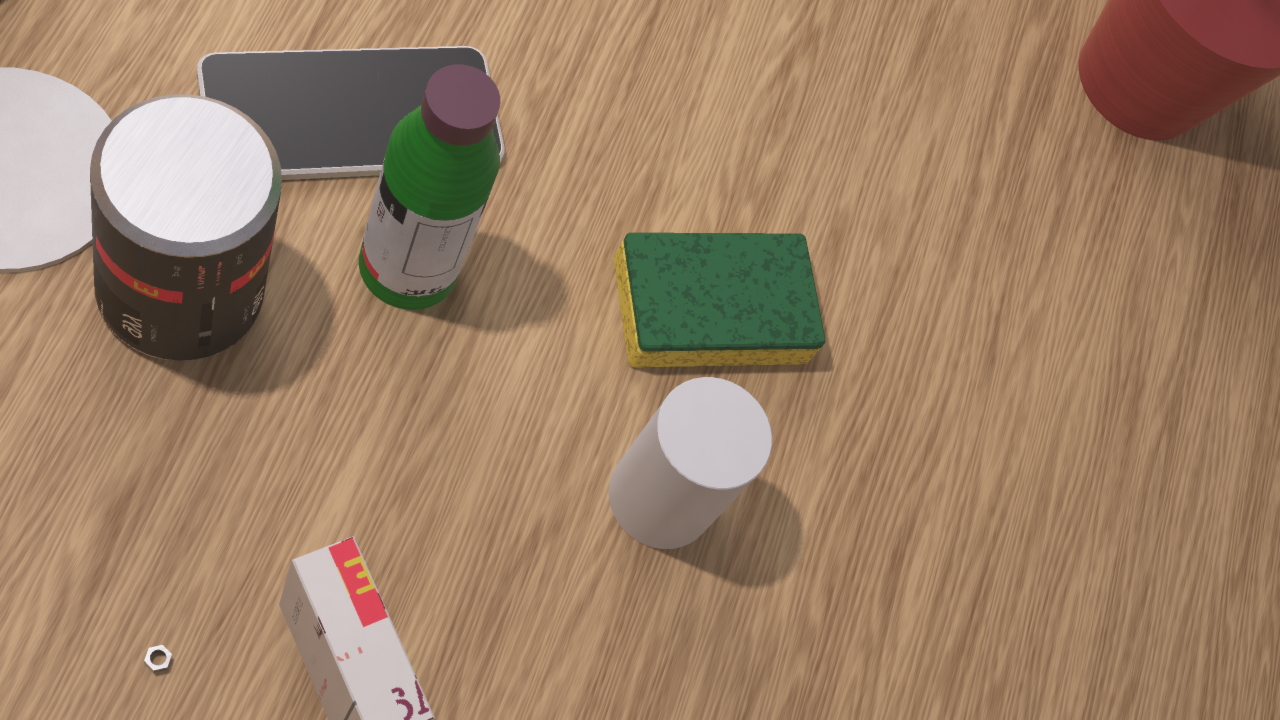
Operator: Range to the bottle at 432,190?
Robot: ~27.6 inches
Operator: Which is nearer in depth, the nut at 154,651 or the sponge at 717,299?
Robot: The nut
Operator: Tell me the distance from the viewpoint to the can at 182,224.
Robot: ~26.1 inches
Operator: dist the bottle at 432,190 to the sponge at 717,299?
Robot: ~6.8 inches
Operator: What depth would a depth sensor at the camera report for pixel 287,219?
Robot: ~31.4 inches
